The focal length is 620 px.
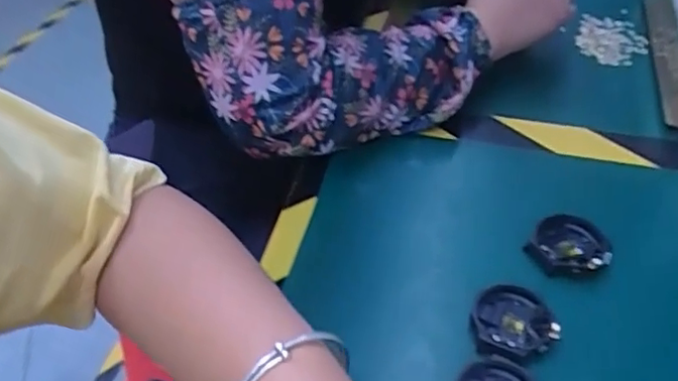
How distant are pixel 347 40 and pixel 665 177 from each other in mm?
270

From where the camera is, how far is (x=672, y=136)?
1.684 feet

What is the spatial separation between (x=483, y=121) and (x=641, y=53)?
0.203m

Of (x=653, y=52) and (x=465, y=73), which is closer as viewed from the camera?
(x=465, y=73)

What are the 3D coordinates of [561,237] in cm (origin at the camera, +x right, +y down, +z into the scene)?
(15.5, 3.3, 43.0)

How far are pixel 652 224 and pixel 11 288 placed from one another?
1.410ft

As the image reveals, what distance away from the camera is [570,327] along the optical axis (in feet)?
1.239

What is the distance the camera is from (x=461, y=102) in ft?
1.668

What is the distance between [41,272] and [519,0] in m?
0.464

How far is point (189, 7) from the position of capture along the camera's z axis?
420 millimetres

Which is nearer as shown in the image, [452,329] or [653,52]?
[452,329]

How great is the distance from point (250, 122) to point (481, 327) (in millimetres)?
216

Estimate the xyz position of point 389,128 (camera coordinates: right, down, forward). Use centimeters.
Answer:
(4.2, -5.1, 50.3)

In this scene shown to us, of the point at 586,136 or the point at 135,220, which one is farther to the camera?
the point at 586,136

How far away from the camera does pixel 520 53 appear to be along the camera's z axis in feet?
1.839

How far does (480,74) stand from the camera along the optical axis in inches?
21.09

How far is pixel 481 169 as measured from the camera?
48.4cm

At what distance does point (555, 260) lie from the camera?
0.415 meters

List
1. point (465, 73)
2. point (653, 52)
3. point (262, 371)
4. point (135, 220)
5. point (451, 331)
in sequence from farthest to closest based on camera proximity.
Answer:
point (653, 52)
point (465, 73)
point (451, 331)
point (135, 220)
point (262, 371)

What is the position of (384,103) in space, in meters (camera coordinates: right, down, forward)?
(0.036, -0.069, 0.485)

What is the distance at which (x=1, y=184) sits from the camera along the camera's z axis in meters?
0.276

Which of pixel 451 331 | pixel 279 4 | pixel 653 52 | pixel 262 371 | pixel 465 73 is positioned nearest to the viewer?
pixel 262 371

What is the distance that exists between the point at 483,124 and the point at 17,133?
0.358 m
